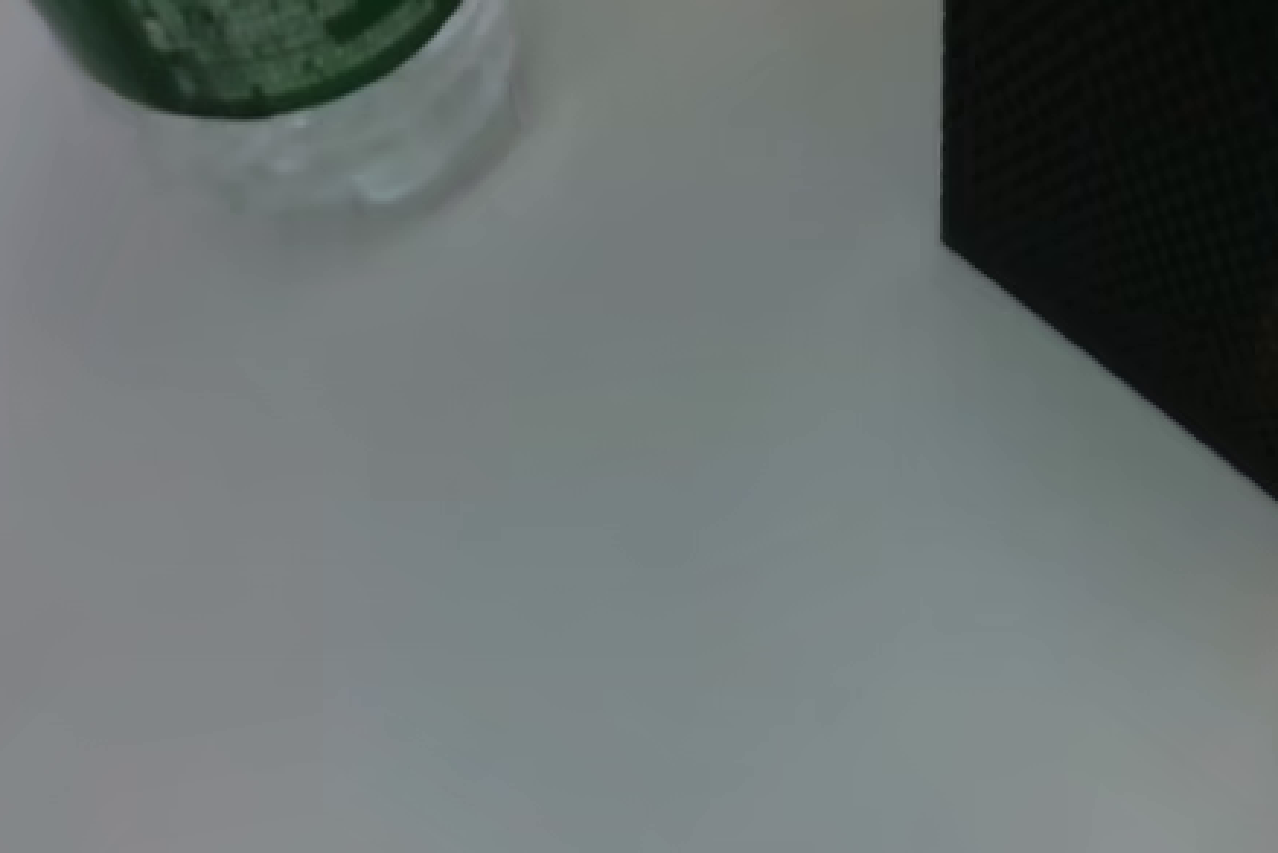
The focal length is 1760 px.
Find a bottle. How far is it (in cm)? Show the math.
Position in the image: (295, 74)
Endpoints: (94, 77), (513, 77)
Apparent span = 513 − 94 = 419 px
Physical span ≈ 5.2 cm
Depth = focal length × physical span / apparent span = 1760 × 5.2 / 419 = 21.8 cm
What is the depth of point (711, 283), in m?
0.24
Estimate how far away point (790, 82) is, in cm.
25.1
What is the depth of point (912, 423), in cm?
23.3
